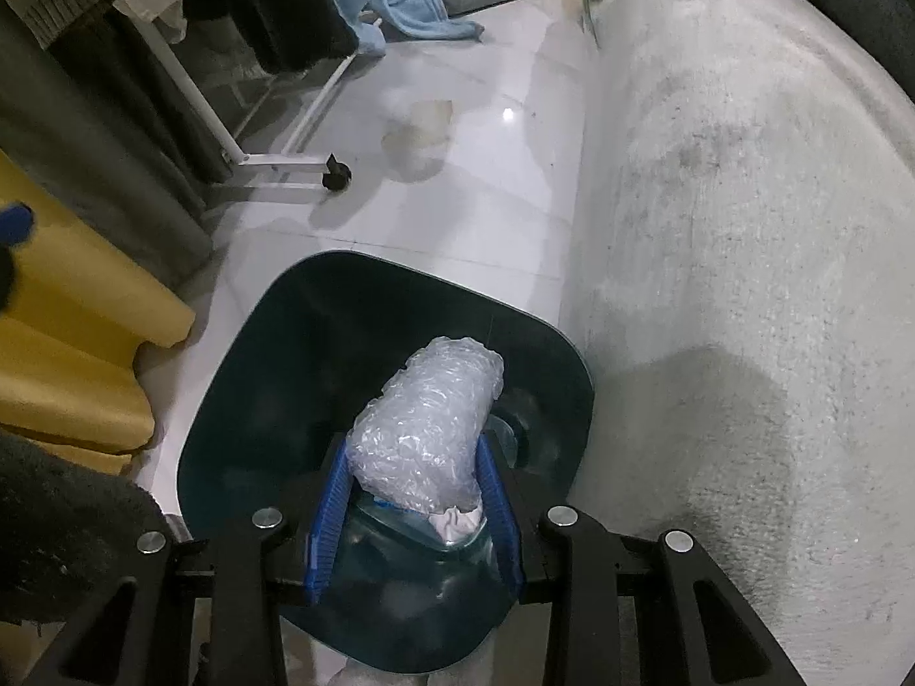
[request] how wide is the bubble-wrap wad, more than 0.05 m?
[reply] no
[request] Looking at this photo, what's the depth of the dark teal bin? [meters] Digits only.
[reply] 0.284
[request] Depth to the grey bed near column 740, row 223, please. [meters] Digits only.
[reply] 0.091
